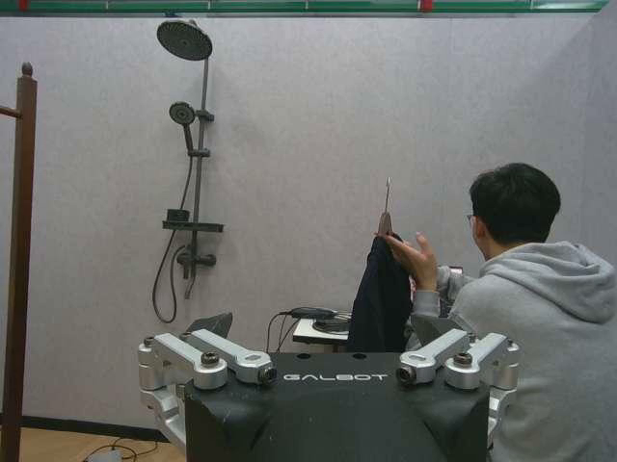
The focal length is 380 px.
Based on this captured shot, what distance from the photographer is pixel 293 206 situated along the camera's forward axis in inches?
74.59

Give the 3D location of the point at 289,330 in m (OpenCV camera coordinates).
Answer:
(-0.076, 0.474, 1.864)

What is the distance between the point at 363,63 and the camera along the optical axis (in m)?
1.868

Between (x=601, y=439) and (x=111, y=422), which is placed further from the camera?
(x=111, y=422)

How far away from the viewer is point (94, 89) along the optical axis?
2002 millimetres

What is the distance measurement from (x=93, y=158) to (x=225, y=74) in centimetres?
82.7

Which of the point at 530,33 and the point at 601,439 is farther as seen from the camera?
the point at 530,33

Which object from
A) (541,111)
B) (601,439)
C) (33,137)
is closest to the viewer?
(601,439)

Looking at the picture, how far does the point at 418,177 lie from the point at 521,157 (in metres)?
0.466

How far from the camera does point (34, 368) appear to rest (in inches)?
79.46

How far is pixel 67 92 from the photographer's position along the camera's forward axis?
6.617ft

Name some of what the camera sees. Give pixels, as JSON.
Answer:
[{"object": "garment", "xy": [381, 299]}]

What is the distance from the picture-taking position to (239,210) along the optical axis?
1920 mm

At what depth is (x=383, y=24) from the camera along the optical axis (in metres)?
1.827

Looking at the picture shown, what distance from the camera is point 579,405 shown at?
2.312ft

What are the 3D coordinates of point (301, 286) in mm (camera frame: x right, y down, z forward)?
(-19, 258, 1887)

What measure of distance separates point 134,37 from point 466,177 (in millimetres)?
1852

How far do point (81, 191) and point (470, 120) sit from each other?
2025 millimetres
